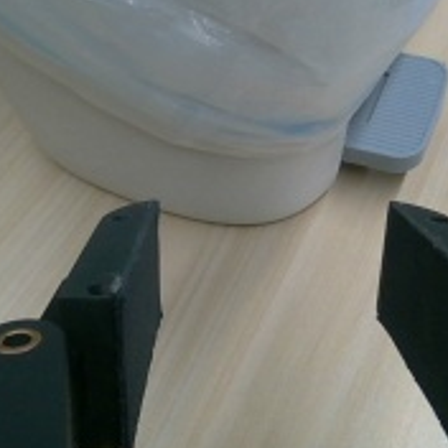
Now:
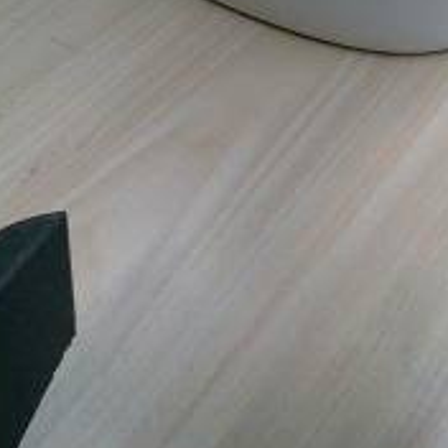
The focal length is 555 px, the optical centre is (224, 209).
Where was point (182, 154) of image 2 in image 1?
hidden
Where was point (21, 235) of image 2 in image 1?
on the gripper
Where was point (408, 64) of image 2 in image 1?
[262, 231]
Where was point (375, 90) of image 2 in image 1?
[240, 258]
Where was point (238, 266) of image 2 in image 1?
[153, 432]
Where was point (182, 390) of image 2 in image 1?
out of view
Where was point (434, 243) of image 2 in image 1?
[294, 387]
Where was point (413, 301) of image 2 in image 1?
[284, 439]
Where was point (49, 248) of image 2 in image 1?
on the gripper
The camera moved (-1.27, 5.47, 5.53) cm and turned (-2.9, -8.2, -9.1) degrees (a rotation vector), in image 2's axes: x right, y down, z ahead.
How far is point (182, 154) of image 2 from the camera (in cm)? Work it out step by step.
In image 1: hidden, so can't triangulate
Depth by eye ≈ 18.6 cm
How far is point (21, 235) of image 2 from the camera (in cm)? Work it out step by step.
In image 1: it moves with the camera, so can't triangulate
Depth by eye ≈ 8.9 cm
